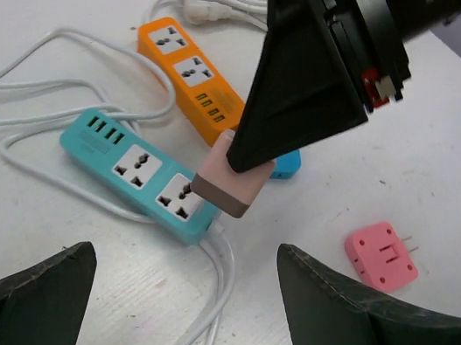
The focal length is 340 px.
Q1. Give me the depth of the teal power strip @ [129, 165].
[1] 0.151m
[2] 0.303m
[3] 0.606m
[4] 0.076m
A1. 2

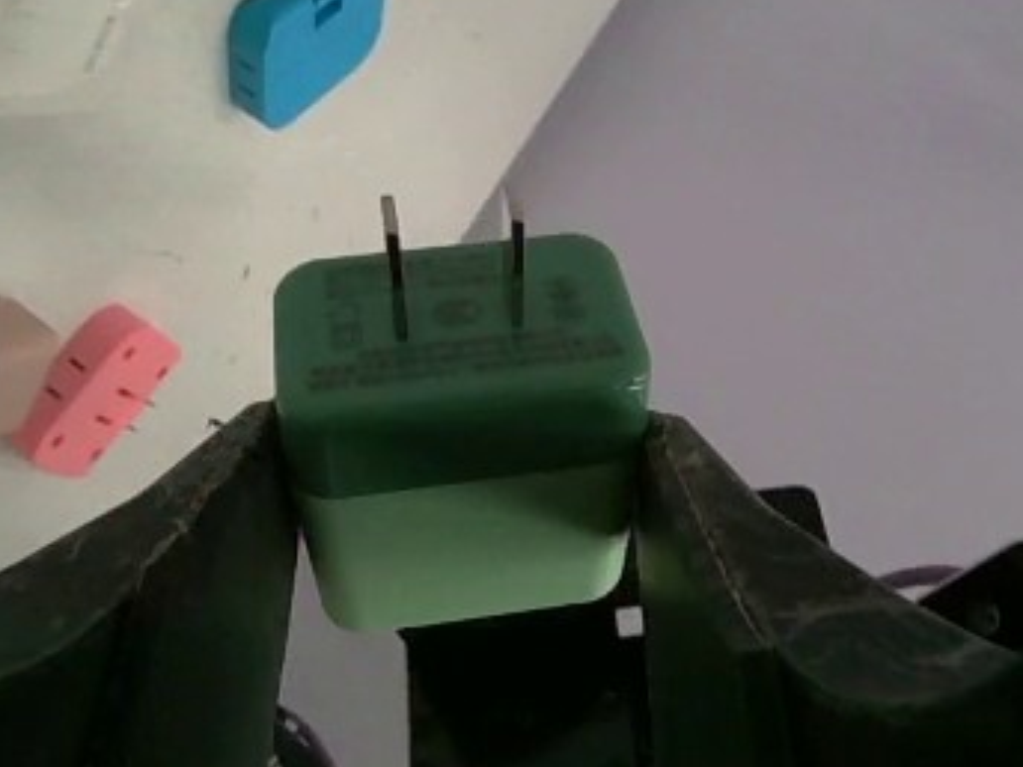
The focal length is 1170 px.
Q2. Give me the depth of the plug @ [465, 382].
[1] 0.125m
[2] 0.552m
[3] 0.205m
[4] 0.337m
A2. 1

